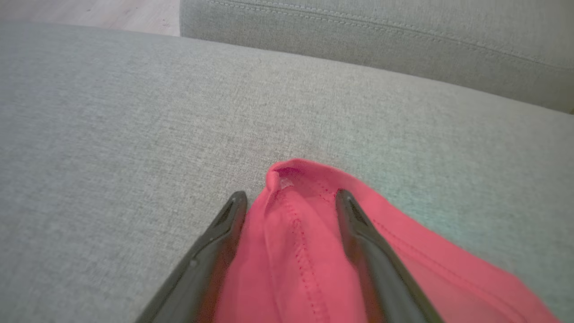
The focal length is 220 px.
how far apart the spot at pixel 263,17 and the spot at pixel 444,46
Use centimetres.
~21.4 cm
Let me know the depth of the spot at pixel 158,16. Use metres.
~0.767 m
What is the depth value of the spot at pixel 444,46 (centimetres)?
~24.5 cm
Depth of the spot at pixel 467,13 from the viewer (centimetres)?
~22.8 cm
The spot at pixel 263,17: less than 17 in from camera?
yes
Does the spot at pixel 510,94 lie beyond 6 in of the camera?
yes
